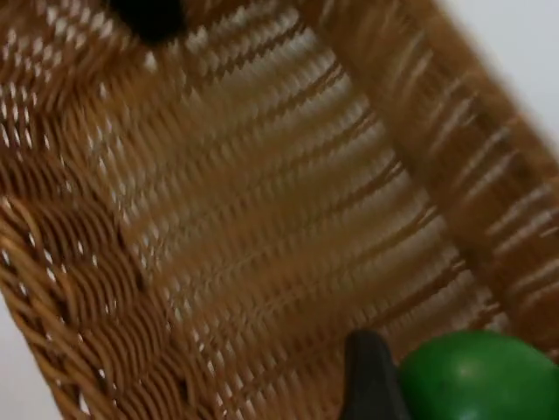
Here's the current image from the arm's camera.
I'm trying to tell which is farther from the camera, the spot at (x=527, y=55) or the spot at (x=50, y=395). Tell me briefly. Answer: The spot at (x=527, y=55) is the more distant one.
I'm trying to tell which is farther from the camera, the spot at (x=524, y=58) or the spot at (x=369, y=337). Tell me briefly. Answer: The spot at (x=524, y=58) is the more distant one.
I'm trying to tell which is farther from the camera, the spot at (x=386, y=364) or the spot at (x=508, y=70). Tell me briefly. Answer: The spot at (x=508, y=70) is the more distant one.
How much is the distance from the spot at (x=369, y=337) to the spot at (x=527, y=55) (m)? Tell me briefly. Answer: 0.342 metres
